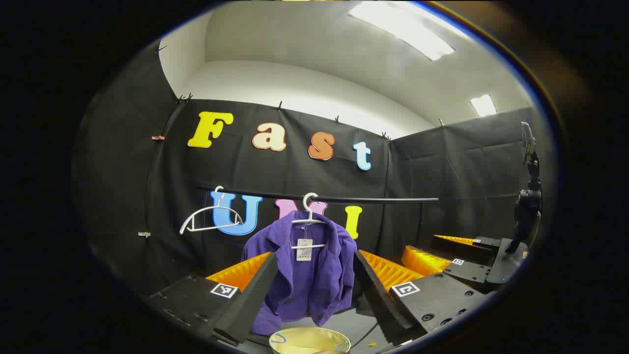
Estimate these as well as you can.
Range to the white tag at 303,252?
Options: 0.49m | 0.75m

0.49m

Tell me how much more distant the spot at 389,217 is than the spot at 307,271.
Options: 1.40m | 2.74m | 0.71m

0.71m

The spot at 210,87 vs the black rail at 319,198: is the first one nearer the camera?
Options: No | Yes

No

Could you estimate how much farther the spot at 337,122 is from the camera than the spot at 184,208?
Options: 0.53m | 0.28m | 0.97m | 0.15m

0.53m

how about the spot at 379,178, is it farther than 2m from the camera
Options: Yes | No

No

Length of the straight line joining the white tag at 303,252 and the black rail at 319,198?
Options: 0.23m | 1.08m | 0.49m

0.23m

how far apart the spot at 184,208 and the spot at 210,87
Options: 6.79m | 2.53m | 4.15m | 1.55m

1.55m

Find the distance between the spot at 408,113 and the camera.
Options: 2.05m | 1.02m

2.05m

